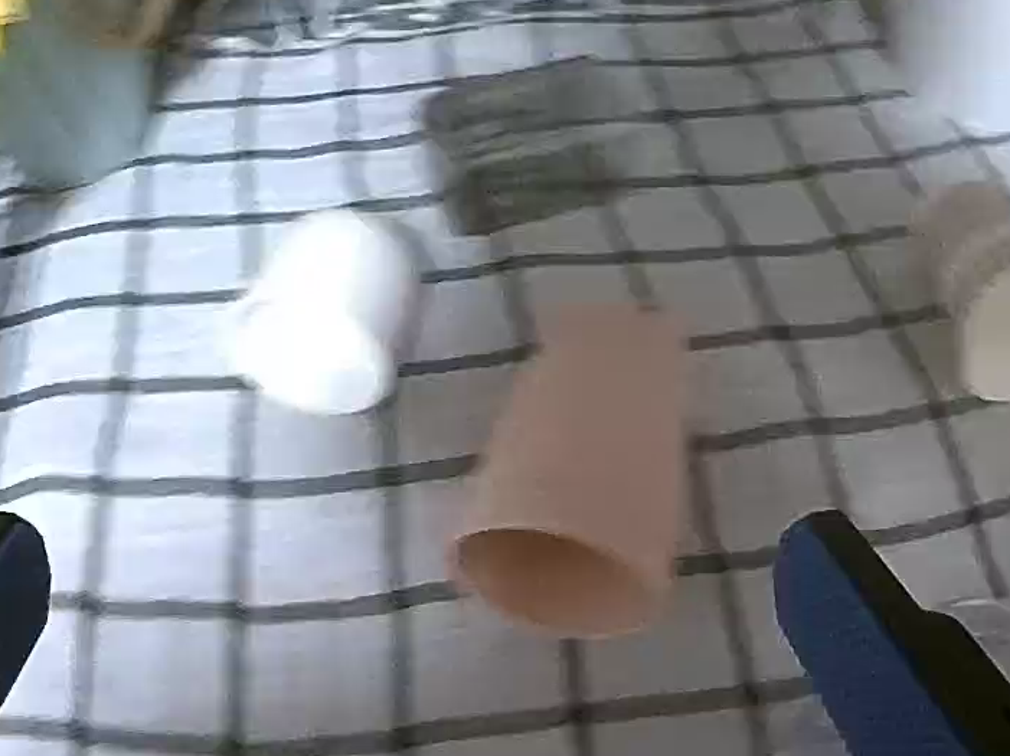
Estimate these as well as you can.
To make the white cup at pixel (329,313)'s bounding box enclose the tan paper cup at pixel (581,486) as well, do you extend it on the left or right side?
right
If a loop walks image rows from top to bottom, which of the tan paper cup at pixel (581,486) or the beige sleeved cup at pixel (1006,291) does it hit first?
the beige sleeved cup
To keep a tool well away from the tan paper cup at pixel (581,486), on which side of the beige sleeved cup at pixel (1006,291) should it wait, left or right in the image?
right
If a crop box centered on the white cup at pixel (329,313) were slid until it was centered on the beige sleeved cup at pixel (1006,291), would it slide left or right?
right
